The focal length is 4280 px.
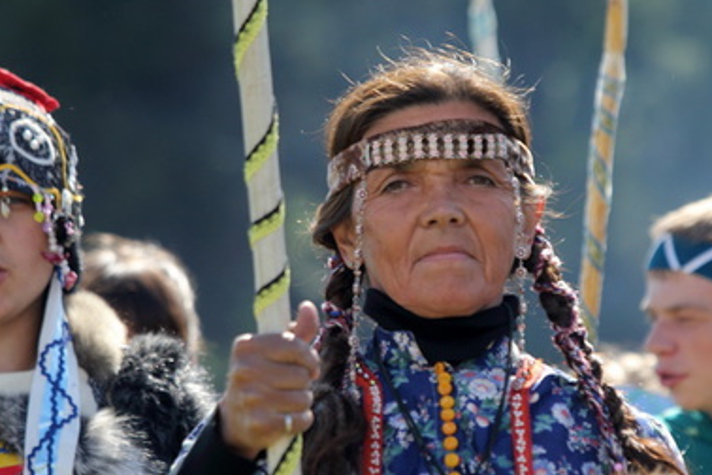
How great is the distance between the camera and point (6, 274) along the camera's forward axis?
7.67 meters

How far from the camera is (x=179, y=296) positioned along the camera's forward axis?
10360 millimetres

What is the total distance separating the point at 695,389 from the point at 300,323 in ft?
16.5

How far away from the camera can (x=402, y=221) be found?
6.30 m

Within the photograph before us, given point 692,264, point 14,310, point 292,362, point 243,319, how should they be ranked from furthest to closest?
1. point 243,319
2. point 692,264
3. point 14,310
4. point 292,362

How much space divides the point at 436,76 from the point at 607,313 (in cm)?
2435

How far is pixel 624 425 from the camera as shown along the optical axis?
6.39 metres

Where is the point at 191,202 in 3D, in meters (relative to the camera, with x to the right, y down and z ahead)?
(-1.09, -0.23, 28.21)

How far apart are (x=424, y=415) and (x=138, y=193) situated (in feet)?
70.3

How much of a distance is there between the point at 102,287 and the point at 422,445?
420 centimetres

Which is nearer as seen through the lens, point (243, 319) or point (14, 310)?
point (14, 310)

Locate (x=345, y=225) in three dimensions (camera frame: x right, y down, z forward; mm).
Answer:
(-16, -19, 6564)

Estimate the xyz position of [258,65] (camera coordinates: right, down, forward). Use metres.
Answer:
(-0.13, -0.23, 5.73)

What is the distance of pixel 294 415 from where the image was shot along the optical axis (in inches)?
215

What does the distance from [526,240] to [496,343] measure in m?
0.18

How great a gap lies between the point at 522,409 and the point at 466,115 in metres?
0.48

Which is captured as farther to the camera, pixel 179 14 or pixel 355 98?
pixel 179 14

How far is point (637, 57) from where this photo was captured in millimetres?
32605

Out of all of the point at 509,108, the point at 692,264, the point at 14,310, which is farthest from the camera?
the point at 692,264

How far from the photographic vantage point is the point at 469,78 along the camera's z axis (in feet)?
21.4

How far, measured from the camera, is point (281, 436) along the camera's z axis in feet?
17.9

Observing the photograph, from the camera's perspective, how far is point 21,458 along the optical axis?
7.62m

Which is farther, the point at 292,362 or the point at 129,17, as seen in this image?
the point at 129,17
